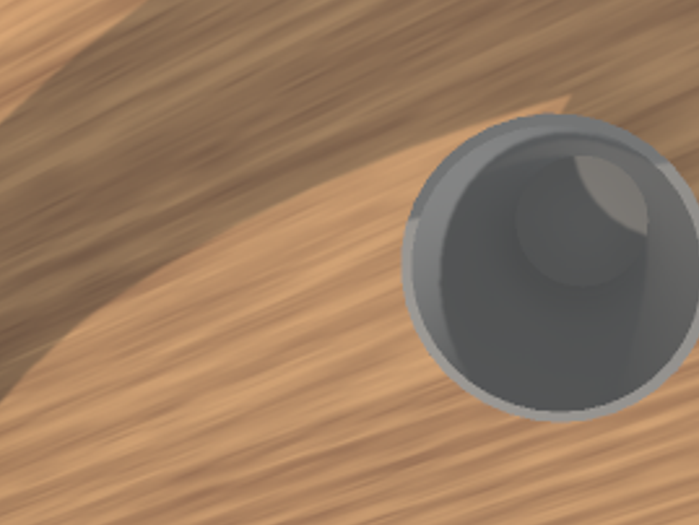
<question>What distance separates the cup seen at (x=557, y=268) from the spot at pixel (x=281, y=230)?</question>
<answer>approx. 12.0 cm</answer>
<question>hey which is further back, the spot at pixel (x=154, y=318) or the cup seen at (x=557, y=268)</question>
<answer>the spot at pixel (x=154, y=318)</answer>
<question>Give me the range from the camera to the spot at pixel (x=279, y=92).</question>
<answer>approx. 33.1 cm</answer>
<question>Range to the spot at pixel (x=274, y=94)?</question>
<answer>approx. 33.2 cm</answer>
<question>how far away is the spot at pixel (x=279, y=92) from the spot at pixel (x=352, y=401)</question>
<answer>approx. 13.6 cm</answer>
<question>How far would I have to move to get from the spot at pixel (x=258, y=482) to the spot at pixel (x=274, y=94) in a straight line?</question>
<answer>approx. 17.5 cm</answer>
